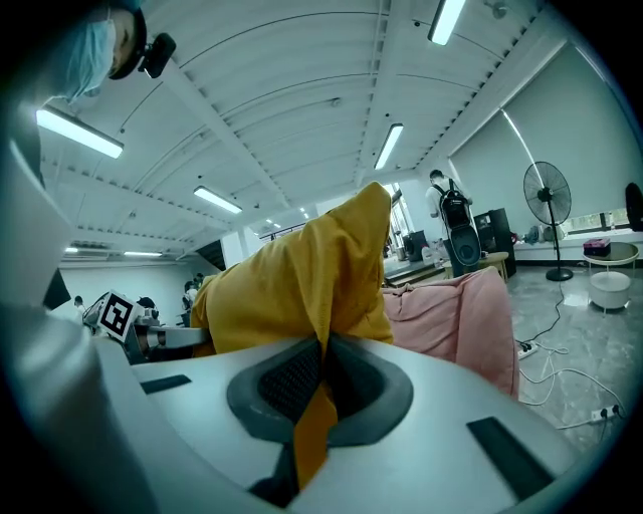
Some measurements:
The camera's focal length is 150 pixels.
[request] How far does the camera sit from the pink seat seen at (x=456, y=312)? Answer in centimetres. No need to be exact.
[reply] The depth is 35 cm.
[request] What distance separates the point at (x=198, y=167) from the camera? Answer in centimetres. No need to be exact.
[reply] About 173 cm.
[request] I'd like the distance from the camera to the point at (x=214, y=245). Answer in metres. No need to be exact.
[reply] It's roughly 4.41 m from the lens.
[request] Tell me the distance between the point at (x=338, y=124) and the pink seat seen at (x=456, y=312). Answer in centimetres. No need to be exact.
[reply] ~266 cm
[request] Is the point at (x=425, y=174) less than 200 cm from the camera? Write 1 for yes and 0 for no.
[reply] 0
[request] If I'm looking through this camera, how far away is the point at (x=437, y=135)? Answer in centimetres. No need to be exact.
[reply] Roughly 228 cm.
